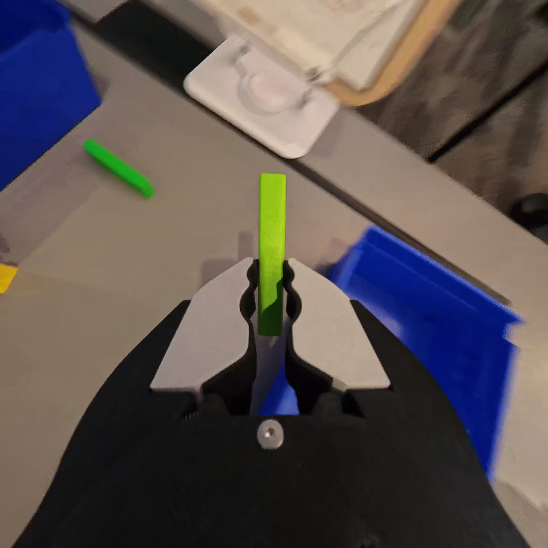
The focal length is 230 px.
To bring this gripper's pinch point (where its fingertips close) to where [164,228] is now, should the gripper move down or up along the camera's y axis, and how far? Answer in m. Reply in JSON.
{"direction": "up", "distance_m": 0.055}

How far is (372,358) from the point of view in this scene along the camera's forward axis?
0.235 feet

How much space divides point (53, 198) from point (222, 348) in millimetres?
368

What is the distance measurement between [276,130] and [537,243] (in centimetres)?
53.1

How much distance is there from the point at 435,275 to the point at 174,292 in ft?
1.055

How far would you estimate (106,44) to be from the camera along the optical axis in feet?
1.177

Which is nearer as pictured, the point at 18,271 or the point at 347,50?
the point at 347,50

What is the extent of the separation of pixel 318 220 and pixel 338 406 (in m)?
0.330

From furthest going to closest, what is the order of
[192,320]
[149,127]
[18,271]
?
[149,127]
[18,271]
[192,320]

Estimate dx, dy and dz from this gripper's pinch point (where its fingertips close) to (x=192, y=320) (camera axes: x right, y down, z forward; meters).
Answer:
(-0.029, 0.024, -0.060)

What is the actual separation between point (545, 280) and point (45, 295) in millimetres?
781

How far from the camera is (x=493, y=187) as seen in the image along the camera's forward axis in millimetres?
1468

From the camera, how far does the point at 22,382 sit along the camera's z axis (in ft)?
0.819

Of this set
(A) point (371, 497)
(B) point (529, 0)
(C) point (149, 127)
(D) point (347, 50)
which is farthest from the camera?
(B) point (529, 0)

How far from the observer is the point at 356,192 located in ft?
1.270

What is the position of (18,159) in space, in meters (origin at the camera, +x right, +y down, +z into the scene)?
(-0.314, -0.141, 0.283)

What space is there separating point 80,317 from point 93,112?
293 millimetres

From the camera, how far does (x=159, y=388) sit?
0.063 m

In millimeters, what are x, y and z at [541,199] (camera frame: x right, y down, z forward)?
(1652, -460, 1418)

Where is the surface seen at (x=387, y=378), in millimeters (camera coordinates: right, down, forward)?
(33, 30, 66)

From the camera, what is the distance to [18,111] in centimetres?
25.2

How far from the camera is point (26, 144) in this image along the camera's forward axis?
0.279 meters

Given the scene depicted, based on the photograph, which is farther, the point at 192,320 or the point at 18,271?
the point at 18,271

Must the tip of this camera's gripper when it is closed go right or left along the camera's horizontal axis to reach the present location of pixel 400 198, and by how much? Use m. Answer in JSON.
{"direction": "right", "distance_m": 0.221}

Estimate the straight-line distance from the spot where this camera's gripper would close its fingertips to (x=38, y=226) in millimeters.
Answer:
329

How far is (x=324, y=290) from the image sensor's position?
0.102m

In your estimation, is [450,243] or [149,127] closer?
[149,127]
